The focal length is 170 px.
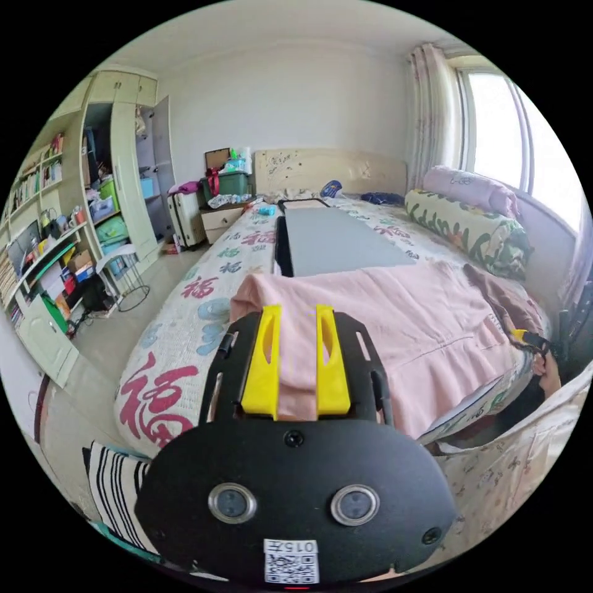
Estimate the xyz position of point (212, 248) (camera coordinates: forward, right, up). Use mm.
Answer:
(790, -438, 276)

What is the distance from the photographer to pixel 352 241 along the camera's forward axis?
28.29 inches

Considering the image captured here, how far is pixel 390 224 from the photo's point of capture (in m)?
1.019

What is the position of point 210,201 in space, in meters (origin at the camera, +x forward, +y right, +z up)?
(1.600, -0.988, 1.126)

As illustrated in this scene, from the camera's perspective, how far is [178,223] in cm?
176.7

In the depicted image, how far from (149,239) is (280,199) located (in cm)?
189.7

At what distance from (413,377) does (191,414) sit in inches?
14.48

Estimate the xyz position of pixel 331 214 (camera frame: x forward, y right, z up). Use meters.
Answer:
(1.149, 0.231, 0.634)

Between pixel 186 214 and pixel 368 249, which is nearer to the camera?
pixel 368 249

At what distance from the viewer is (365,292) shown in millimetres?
376

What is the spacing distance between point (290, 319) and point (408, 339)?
0.222 meters

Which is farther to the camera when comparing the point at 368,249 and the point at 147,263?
the point at 147,263

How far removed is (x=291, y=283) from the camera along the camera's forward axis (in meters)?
0.366

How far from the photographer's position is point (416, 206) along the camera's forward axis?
1099mm

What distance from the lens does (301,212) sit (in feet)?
3.962

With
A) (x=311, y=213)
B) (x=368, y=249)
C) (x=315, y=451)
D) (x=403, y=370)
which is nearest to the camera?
(x=315, y=451)

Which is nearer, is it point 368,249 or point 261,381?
point 261,381

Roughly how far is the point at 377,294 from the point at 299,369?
243 mm

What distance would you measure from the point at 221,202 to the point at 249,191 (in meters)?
0.495

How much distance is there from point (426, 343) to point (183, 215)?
2.453 meters

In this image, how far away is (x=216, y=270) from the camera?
0.588m

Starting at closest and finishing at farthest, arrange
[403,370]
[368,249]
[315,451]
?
[315,451], [403,370], [368,249]

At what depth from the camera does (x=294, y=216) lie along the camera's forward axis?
1.117 m
